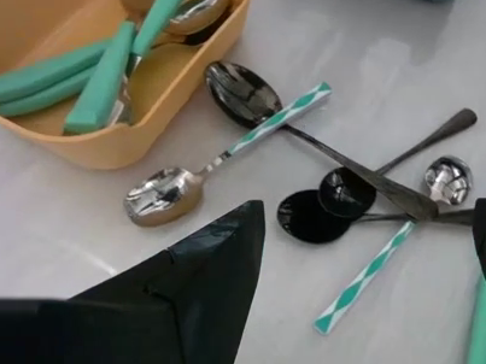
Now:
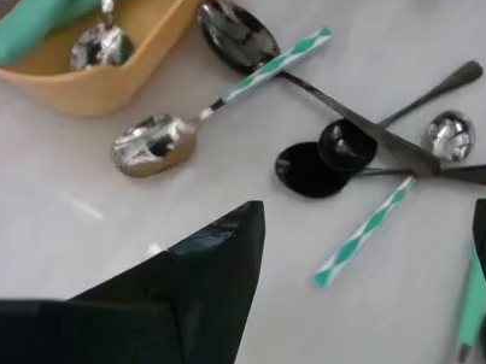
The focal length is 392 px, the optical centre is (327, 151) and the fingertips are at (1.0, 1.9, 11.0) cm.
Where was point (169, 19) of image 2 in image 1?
[180, 82]
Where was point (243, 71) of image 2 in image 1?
[247, 126]
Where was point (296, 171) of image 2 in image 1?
[297, 219]
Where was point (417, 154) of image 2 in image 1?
[415, 199]
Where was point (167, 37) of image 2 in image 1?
[178, 97]
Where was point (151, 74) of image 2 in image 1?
[163, 130]
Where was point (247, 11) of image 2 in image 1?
[251, 71]
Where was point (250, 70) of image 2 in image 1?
[254, 124]
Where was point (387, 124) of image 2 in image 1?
[385, 171]
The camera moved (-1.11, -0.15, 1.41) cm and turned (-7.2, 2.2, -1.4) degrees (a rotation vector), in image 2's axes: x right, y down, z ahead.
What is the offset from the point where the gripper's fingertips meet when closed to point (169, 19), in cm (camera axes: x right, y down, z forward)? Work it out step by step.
Match in image 1: (180, 82)
Lens distortion: small
Without the rotation = (180, 82) rotated by (7.2, -2.2, 1.4) degrees = (160, 24)
Parallax in x = 160 - 169 = -9 px, too small to triangulate
Depth ≈ 23.1 cm
Right of the camera ≈ -9.4 cm
Down from the camera ≈ -7.9 cm
From the fingertips = (right, down, depth) - fingertips = (-9.4, -7.9, 23.1) - (1.0, 1.9, 11.0) = (-10.4, -9.8, 12.1) cm
Between the fingers? no
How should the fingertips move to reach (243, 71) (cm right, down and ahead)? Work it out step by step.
Match in image 1: (247, 126)
Lens distortion: small, but there's too little parallax to triangulate reliably
Depth ≈ 27.4 cm
Right of the camera = (x - centre x) × depth / focal length = (243 - 327) × 27.4 / 392 = -5.9 cm
Down from the camera = (y - centre y) × depth / focal length = (71 - 151) × 27.4 / 392 = -5.6 cm
From the fingertips = (right, down, depth) - fingertips = (-5.9, -5.6, 27.4) - (1.0, 1.9, 11.0) = (-6.9, -7.5, 16.4) cm
Between the fingers? no
